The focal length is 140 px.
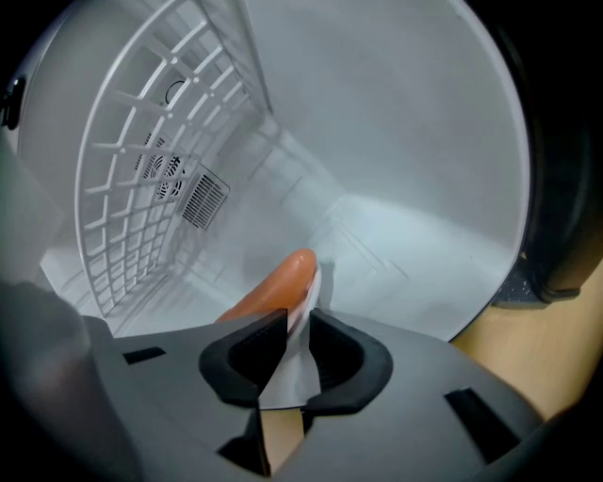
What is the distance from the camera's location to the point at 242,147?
0.18m

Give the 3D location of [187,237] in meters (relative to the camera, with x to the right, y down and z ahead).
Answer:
(-0.211, 0.000, 0.227)

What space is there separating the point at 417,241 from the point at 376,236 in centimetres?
3.9

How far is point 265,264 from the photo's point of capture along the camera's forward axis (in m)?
0.25

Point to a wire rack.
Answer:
(141, 187)

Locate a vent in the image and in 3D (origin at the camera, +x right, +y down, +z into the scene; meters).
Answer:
(200,200), at (-0.167, -0.062, 0.204)

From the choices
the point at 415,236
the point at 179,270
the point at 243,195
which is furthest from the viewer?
the point at 179,270

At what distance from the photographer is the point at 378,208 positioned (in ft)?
0.44

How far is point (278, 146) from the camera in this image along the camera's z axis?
0.18 metres

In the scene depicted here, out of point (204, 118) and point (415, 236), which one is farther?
point (204, 118)

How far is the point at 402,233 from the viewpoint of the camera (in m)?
0.09

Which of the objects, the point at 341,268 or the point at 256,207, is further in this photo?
the point at 256,207

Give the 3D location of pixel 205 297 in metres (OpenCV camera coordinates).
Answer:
(-0.212, 0.135, 0.271)

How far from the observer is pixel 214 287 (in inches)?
10.72

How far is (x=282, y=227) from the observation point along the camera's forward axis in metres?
0.23

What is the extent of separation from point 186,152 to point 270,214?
6.62 inches

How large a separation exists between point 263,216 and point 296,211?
0.176 feet

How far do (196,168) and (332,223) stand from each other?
0.734 feet

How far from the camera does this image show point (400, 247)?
0.09m

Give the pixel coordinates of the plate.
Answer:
[286,282]
